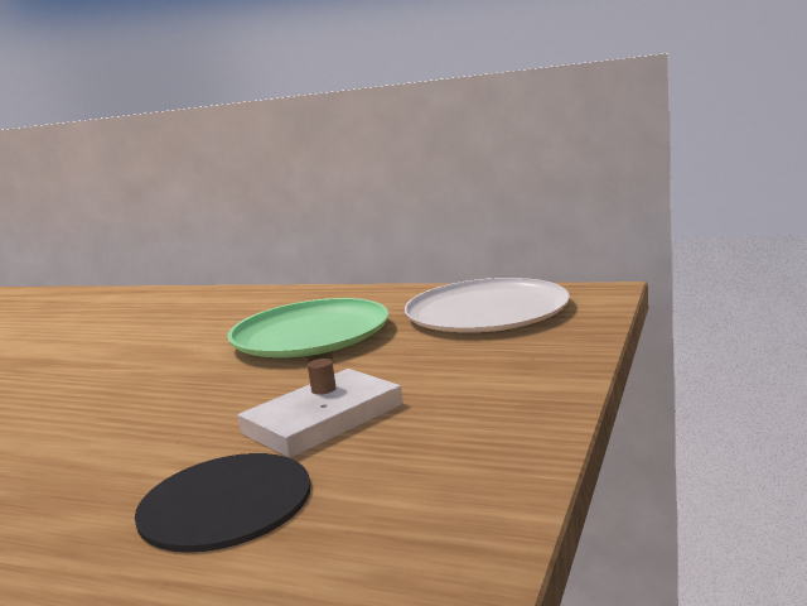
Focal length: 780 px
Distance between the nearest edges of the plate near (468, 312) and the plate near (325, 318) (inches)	0.6 inches
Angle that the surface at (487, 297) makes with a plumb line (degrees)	90 deg
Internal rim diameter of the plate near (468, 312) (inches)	5.8 inches
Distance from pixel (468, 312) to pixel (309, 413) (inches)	9.7 inches
